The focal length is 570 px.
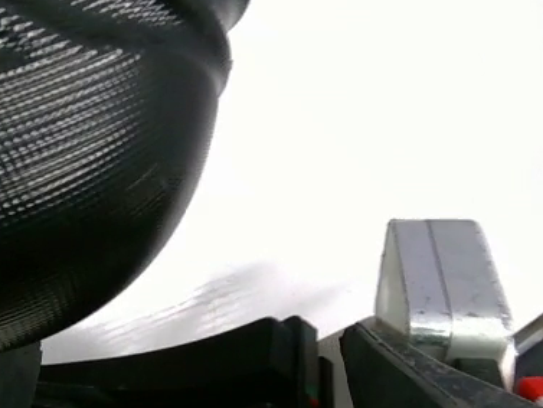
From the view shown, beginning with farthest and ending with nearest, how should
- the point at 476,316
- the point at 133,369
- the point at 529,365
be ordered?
the point at 529,365
the point at 133,369
the point at 476,316

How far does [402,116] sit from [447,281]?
0.332 m

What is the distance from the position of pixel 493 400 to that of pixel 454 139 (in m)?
0.421

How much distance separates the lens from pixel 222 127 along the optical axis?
35.3 cm

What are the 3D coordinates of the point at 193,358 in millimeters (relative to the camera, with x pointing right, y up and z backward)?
(-24, -47, -168)

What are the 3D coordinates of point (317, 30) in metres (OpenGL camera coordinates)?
(0.030, 0.116, -0.404)

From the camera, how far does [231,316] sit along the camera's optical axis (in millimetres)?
348

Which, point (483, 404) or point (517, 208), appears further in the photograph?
point (517, 208)

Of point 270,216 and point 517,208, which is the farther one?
point 517,208

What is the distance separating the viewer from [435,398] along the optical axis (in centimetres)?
9.1

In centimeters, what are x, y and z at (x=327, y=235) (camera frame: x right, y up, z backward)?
(3.8, -2.3, -39.9)

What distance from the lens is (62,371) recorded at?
16.7 centimetres

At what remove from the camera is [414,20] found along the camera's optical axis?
464mm

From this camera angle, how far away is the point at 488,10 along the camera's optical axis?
20.59 inches

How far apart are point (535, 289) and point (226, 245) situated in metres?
0.344

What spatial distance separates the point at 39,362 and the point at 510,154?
1.589 feet

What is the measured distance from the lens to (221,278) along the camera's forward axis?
345mm

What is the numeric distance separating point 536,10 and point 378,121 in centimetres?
24.2

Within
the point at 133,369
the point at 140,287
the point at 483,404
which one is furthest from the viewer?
the point at 140,287

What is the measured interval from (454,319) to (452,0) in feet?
1.402

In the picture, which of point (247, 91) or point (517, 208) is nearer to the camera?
point (247, 91)

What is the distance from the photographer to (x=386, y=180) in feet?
1.433

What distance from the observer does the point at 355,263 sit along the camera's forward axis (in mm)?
413
